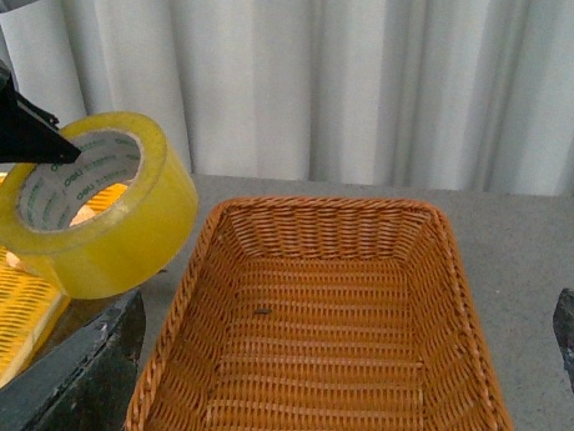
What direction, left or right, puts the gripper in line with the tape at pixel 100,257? Left.
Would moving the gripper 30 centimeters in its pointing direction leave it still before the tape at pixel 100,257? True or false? False.
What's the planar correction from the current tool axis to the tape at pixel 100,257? 11.9 centimeters to the left, 10.1 centimeters down.
